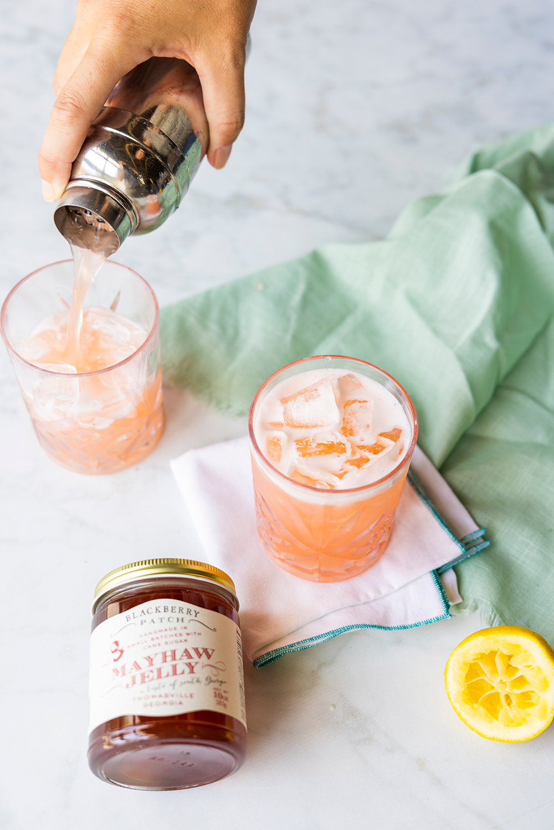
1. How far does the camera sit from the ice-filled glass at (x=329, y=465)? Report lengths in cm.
Roughly 52.7 cm.
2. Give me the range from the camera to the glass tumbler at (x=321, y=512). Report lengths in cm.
Roughly 53.3 cm.
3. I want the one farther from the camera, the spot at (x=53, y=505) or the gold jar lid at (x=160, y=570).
The spot at (x=53, y=505).
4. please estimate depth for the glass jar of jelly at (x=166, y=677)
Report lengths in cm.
Roughly 48.6 cm.
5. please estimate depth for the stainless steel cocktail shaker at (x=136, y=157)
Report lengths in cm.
Roughly 53.5 cm.
